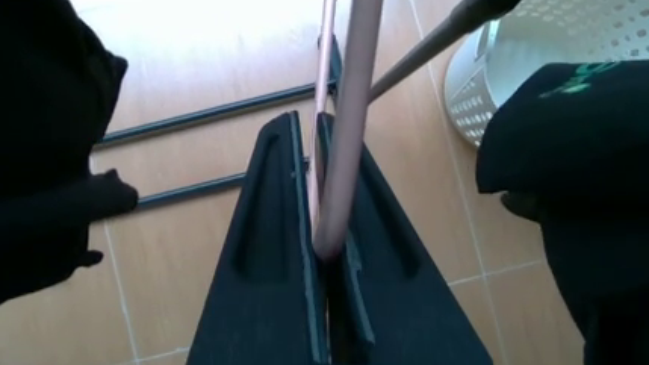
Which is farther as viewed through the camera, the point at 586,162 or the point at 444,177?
the point at 444,177

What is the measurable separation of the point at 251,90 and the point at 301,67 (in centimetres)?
12.7

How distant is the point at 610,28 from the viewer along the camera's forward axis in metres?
1.092

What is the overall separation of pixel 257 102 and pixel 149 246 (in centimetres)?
42.0

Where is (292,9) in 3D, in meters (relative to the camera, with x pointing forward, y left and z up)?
(1.127, 0.076, 0.401)

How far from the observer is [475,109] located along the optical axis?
3.180 feet

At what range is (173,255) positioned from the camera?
1128mm

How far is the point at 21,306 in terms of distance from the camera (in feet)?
3.619

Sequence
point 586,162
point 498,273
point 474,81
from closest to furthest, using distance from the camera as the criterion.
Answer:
point 586,162
point 474,81
point 498,273

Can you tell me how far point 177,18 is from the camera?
1.103 metres

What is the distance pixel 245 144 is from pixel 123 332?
525mm

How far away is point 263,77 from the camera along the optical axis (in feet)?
3.684

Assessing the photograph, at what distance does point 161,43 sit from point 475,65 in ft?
2.255

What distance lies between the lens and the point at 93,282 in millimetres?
1119

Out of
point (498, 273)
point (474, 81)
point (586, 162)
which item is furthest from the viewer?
point (498, 273)

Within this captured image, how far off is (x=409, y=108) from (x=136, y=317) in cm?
79.7

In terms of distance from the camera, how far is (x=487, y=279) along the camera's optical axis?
119.7cm

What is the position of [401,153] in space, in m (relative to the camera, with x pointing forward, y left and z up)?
(1.157, -0.173, 0.067)

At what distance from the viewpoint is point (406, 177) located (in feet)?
3.812

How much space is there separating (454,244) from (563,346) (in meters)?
0.348

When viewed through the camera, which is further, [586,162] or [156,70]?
[156,70]

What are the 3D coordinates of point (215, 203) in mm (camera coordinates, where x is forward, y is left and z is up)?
(1127, 254, -49)
